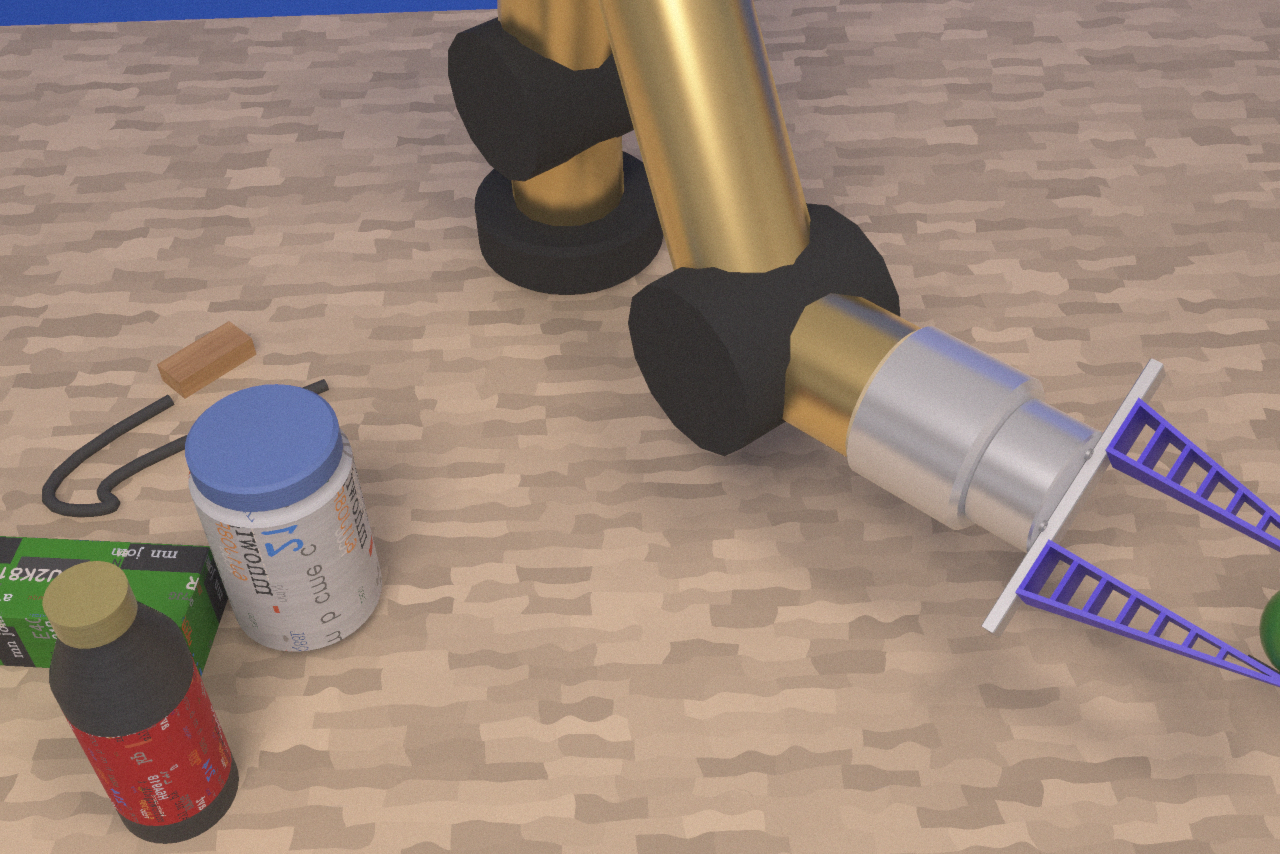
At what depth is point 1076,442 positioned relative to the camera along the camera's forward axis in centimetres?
57.5

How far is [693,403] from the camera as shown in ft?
2.162

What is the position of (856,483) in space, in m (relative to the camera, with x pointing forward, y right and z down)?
(0.742, 0.109, 0.029)

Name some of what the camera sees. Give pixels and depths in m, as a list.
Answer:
- block [206,359]: 0.800 m
- jar [284,516]: 0.610 m

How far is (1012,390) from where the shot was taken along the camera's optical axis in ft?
1.925

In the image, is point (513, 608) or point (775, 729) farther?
point (513, 608)

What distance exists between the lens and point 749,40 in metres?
0.625

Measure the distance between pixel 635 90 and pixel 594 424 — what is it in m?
0.204

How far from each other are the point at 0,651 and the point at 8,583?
33 mm

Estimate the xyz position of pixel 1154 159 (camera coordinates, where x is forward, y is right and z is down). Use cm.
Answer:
(92.7, 32.4, -16.9)

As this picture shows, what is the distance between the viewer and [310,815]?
0.619m

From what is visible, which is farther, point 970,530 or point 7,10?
point 7,10

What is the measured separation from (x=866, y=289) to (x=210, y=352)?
370 mm

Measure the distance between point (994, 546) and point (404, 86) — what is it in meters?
0.531

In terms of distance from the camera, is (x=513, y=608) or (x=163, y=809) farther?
(x=513, y=608)

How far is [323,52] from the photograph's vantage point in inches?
40.89

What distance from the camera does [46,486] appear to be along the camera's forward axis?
745 mm

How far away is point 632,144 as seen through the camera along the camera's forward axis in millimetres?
952
